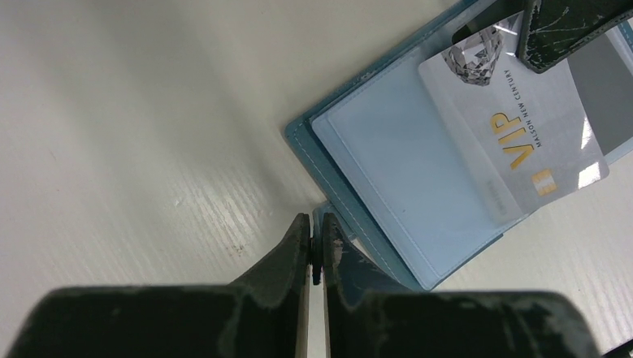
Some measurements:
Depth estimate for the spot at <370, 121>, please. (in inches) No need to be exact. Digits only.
6
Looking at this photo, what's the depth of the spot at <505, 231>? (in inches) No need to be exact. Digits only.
7
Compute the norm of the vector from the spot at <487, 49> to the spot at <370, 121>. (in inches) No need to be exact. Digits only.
2
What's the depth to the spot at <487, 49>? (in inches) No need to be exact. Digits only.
6
